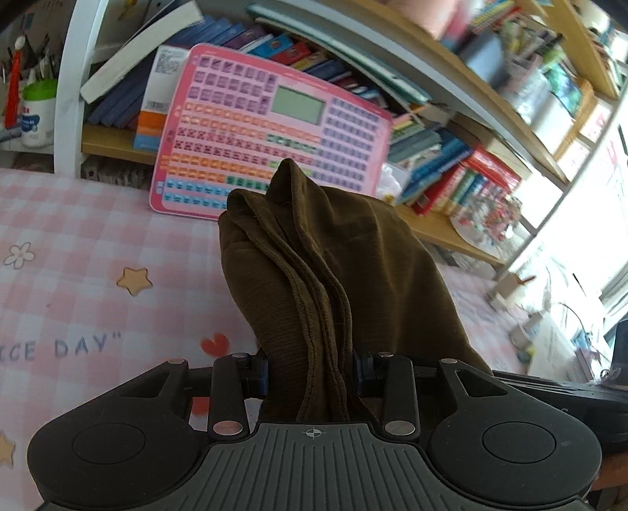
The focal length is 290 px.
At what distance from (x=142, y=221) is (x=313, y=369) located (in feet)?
0.923

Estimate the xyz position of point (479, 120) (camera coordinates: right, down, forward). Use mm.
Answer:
(342, -315, 483)

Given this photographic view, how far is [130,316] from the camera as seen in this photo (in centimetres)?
20.9

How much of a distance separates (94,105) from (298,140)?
0.314m

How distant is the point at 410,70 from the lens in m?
0.424

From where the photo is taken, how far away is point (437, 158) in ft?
1.611

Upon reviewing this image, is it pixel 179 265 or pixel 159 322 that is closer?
pixel 159 322

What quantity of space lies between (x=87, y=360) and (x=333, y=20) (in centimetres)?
51.0

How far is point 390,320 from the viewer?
0.149 meters

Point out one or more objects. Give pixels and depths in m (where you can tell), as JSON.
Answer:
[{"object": "pink keypad board", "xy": [271, 134], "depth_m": 0.332}, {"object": "brown garment", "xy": [338, 267]}]

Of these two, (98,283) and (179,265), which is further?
(179,265)

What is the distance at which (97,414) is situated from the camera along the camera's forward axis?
0.174 ft

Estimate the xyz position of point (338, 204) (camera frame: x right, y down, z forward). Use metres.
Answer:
(0.015, -0.043, 0.186)

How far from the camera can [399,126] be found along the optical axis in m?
0.436

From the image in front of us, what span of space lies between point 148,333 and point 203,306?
5.9cm

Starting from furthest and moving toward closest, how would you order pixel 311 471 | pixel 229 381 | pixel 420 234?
1. pixel 420 234
2. pixel 229 381
3. pixel 311 471

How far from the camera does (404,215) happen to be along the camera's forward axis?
1.744ft

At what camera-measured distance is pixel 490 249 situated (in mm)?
644
